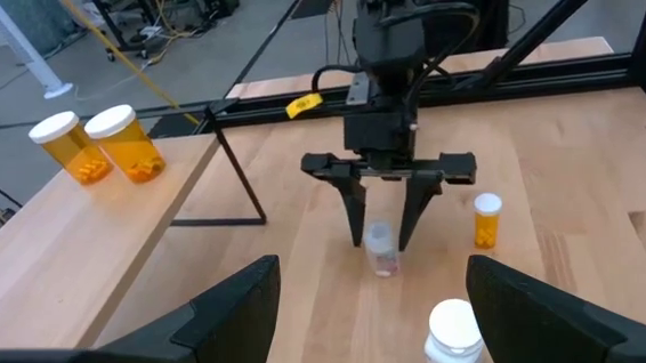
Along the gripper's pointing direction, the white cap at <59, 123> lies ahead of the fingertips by 10.6 inches.
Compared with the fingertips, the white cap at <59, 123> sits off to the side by 11.2 inches to the left.
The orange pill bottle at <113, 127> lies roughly 12.6 inches from the fingertips.
